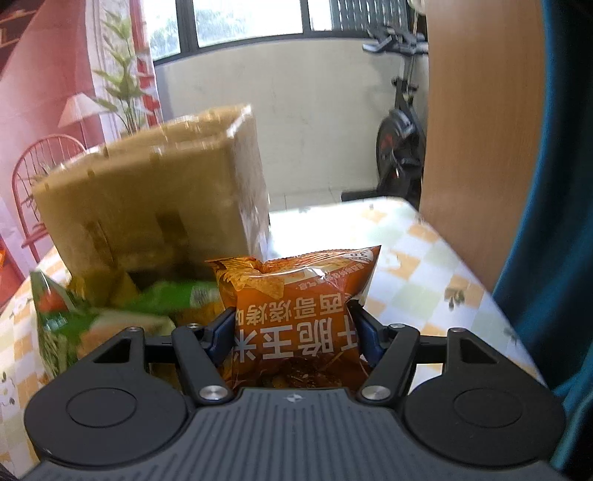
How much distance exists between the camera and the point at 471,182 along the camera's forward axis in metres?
0.359

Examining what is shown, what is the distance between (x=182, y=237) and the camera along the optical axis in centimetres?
27.0

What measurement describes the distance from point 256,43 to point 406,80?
88.6 centimetres

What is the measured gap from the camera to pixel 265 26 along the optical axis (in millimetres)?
1299

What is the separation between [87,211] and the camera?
0.251 m

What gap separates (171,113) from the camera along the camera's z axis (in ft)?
4.683

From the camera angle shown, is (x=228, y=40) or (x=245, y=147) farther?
(x=228, y=40)

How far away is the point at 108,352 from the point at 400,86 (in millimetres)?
1408

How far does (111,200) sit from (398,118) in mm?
1290

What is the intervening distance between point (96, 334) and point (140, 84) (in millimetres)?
1413

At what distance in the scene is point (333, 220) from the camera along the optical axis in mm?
508

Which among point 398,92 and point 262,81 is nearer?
point 398,92

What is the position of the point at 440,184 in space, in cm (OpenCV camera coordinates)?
(27.3, -11.4, 45.7)

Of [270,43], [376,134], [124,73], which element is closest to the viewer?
[124,73]

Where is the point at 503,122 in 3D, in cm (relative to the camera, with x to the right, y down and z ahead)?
(27.1, -16.0, 25.6)

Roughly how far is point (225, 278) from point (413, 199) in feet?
4.423

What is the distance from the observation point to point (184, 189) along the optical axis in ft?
0.784

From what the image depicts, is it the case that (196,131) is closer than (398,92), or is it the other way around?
(196,131)

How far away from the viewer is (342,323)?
0.382ft

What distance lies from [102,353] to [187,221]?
0.207 metres

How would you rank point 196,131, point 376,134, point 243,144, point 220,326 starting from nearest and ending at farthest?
point 220,326 → point 243,144 → point 196,131 → point 376,134

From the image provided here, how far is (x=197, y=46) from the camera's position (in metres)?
1.322

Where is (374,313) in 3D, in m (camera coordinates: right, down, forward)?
(0.098, 0.082, 0.319)
